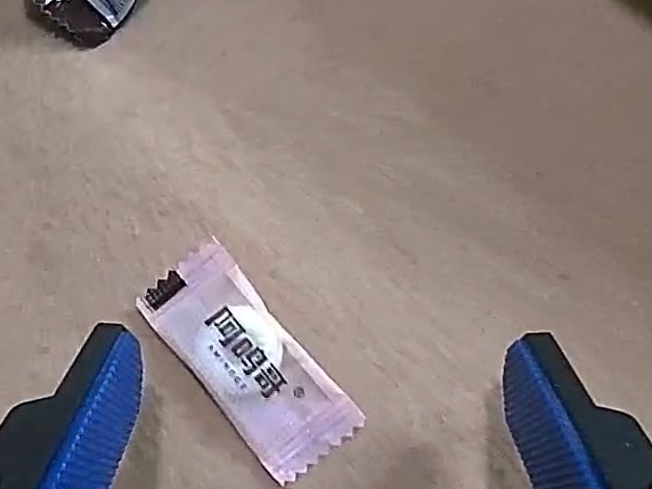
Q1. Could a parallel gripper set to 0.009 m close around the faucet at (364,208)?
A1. I can't find the faucet in this picture.

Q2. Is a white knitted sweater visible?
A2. no

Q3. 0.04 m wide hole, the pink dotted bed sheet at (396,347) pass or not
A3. No pink dotted bed sheet in view, so I can't say.

